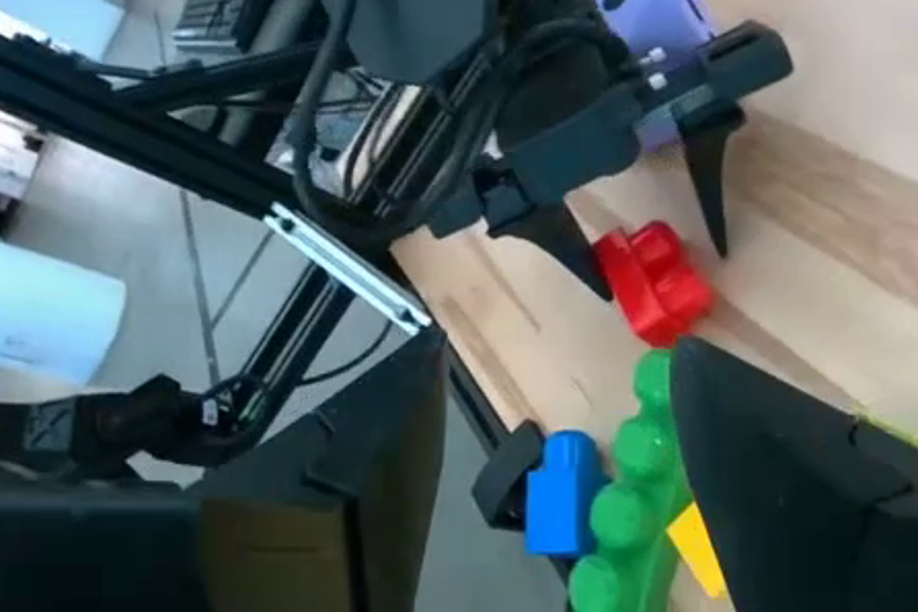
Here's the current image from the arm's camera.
lateral gap from the jaws to the blue brick = right: 0.023 m
Up/down to aim the gripper at the blue brick (camera frame) = down
the blue brick approach depth from the fingertips = 0.165 m
